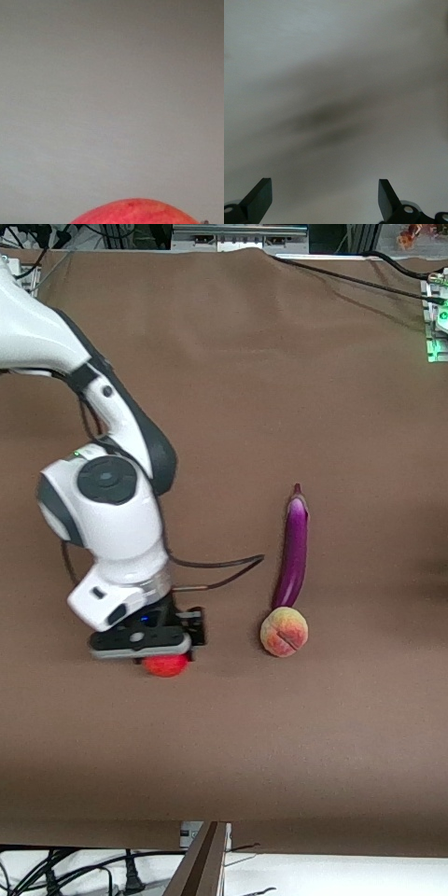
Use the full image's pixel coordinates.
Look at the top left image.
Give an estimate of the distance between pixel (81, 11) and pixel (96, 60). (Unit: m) Close to 0.050 m.
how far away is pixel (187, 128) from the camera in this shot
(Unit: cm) Its depth is about 30.3 cm.
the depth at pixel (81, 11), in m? Roughly 0.348 m.
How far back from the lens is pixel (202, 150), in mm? Roughly 296 mm.
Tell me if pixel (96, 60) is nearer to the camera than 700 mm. Yep.
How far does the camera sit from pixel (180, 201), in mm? Close to 288 mm.
